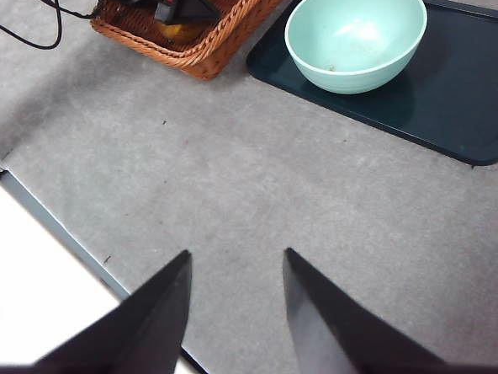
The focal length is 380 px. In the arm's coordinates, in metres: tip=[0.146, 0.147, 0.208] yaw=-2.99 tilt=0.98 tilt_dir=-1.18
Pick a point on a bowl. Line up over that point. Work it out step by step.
Bowl: pixel (355, 32)
Where the gripper would land: (319, 347)
Offset right in the image: about 0.072 m
Offset up in the image: about 0.291 m
Image right, in the arm's axes = (cos(yaw), sin(yaw)) = (cos(-2.99), sin(-2.99)) = (-0.989, -0.151)
Image up, in the arm's axes = (-sin(yaw), cos(yaw)) = (0.151, -0.989)
Move = offset right * image right + offset up * image up = 0.072 * (-0.989, -0.151) + 0.291 * (0.151, -0.989) = (-0.027, -0.299) m
New position = tip + move = (0.146, 0.147) + (-0.027, -0.299) = (0.119, -0.152) m
Distance to move = sqrt((-0.027)^2 + (-0.299)^2) = 0.300 m
Lined up before moving (within 0.02 m)? 0.300 >= 0.02, so no
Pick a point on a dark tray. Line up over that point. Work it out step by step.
Dark tray: pixel (439, 104)
Where the gripper would land: (319, 347)
Offset right in the image: about 0.127 m
Offset up in the image: about 0.191 m
Image right, in the arm's axes = (cos(yaw), sin(yaw)) = (cos(-2.99), sin(-2.99)) = (-0.989, -0.151)
Image up, in the arm's axes = (-sin(yaw), cos(yaw)) = (0.151, -0.989)
Move = offset right * image right + offset up * image up = 0.127 * (-0.989, -0.151) + 0.191 * (0.151, -0.989) = (-0.097, -0.208) m
New position = tip + move = (0.146, 0.147) + (-0.097, -0.208) = (0.049, -0.061) m
Distance to move = sqrt((-0.097)^2 + (-0.208)^2) = 0.230 m
Lined up before moving (within 0.02 m)? 0.230 >= 0.02, so no
